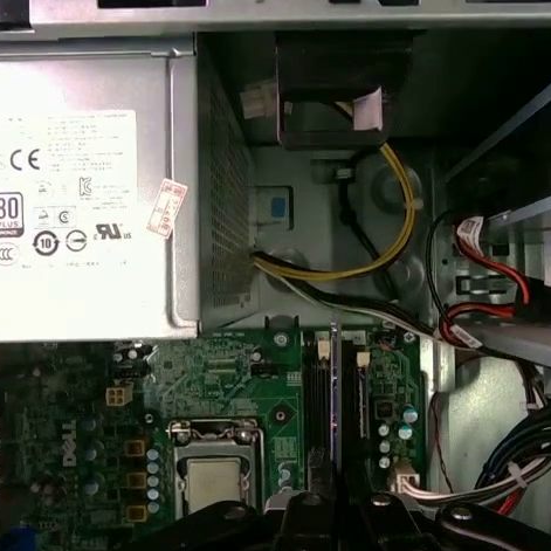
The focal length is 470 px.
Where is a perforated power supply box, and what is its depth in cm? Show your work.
Position in the image: (61, 137)
Opposite edges: (90, 43), (96, 339)
Span in the image = √((96 − 90)² + (339 − 43)²) = 296 px
Real span ≈ 7.9 cm
Depth = focal length × real span ÷ span in the image = 470 × 7.9 ÷ 296 = 12.5 cm
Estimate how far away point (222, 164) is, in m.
0.162
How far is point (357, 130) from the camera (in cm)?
12.8
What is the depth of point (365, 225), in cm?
27.6
